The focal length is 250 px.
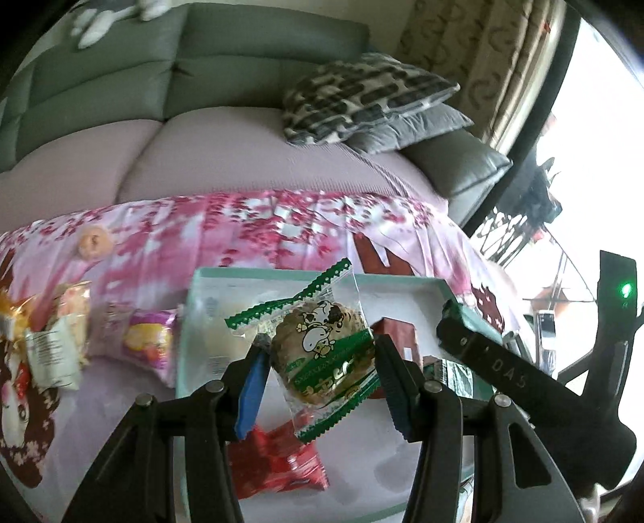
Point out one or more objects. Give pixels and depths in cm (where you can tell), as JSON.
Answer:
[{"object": "cartoon cow", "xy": [322, 346], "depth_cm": 10.7}, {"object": "red packet", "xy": [277, 463], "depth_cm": 11.2}, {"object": "pink floral cloth", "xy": [241, 225], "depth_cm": 30.5}, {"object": "round cookie", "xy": [93, 241]}, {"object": "mint-green tray", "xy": [305, 275], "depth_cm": 24.9}, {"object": "purple packet", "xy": [148, 342], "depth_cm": 14.8}]

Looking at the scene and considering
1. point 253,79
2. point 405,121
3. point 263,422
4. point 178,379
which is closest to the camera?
point 178,379

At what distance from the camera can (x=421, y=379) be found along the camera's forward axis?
0.262ft

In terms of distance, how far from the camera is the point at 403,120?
516mm

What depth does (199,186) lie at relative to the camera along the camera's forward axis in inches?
13.73

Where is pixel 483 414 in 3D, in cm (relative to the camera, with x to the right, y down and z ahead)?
(5.6, 4.7, 6.2)

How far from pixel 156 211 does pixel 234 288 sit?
193 mm

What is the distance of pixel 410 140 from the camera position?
0.562 m

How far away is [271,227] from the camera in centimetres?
31.1

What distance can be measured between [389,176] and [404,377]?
0.541 metres

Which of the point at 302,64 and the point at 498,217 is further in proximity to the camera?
the point at 498,217

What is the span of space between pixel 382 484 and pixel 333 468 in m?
0.049

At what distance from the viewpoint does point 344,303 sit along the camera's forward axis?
120 millimetres

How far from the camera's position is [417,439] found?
2.46 inches

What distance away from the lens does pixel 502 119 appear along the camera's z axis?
0.563 metres

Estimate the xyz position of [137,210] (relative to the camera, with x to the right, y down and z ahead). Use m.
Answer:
(-0.266, -0.097, 0.278)

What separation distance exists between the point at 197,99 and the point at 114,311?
2.660ft

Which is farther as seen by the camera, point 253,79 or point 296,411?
point 253,79
